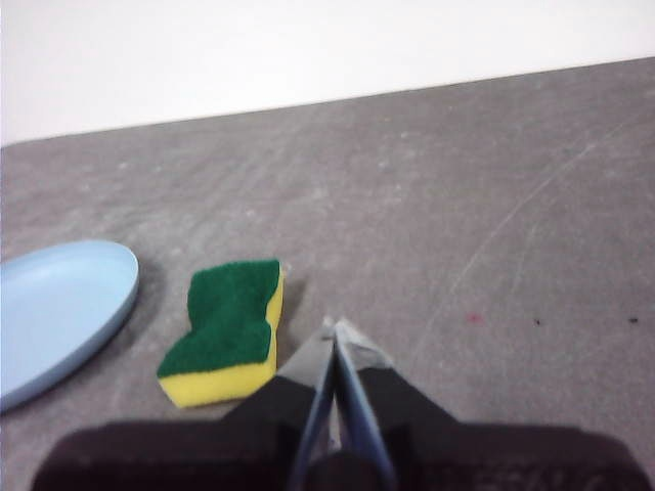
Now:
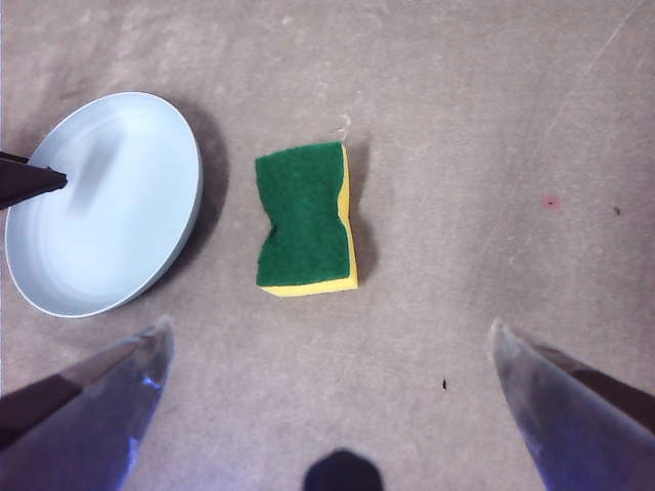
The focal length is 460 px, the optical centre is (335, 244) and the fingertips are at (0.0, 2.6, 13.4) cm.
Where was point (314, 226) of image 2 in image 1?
[238, 317]
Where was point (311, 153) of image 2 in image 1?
[249, 267]
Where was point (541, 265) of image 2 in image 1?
[472, 367]
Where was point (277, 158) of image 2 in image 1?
[215, 270]
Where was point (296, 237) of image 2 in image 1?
[215, 327]
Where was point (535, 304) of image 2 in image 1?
[469, 402]
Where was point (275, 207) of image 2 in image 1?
[201, 311]
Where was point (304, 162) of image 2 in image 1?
[241, 271]
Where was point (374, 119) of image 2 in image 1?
[313, 266]
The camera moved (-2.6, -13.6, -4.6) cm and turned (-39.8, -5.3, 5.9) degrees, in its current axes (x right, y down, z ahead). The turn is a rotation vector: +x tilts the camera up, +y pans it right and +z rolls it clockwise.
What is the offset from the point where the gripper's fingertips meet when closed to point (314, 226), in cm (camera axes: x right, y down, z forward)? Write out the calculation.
Match in image 1: (238, 317)
Lens distortion: small
Corrected for the turn = (238, 317) rotated by (39.8, 5.3, -5.9) degrees = (264, -18)
Shift in y = -18 - 226 = -244 px
Pixels from centre = -18 - 244 = -262 px
Depth = (focal length * move down - pixels from centre * move ahead) / shift = (460 * (-13.6) - (-262) * (-4.6)) / (-244) = (-6256 - 1205.2) / (-244) = -7461.2 / (-244) = 30.6 cm
Right of the camera = (x - centre x) * depth / focal length = (314 - 335) * 30.6 / 460 = -1.4 cm
Down from the camera = (y - centre y) * depth / focal length = (226 - 244) * 30.6 / 460 = -1.2 cm
Offset = (right, down, depth) - fingertips = (-1.4, -1.2, 30.6) - (0.0, 2.6, 13.4) = (-1.4, -3.8, 17.2) cm
Would the fingertips close on that exact spot? no
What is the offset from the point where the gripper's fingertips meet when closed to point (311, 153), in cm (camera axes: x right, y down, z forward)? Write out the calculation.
Match in image 1: (249, 267)
Lens distortion: small
Corrected for the turn = (249, 267) rotated by (39.8, 5.3, -5.9) degrees = (263, -89)
Shift in y = -89 - 153 = -242 px
Pixels from centre = -89 - 244 = -333 px
Depth = (focal length * move down - pixels from centre * move ahead) / shift = (460 * (-13.6) - (-333) * (-4.6)) / (-242) = (-6256 - 1531.8) / (-242) = -7787.8 / (-242) = 32.2 cm
Right of the camera = (x - centre x) * depth / focal length = (311 - 335) * 32.2 / 460 = -1.7 cm
Down from the camera = (y - centre y) * depth / focal length = (153 - 244) * 32.2 / 460 = -6.4 cm
Offset = (right, down, depth) - fingertips = (-1.7, -6.4, 32.2) - (0.0, 2.6, 13.4) = (-1.7, -9.0, 18.8) cm
Would the fingertips close on that exact spot? no
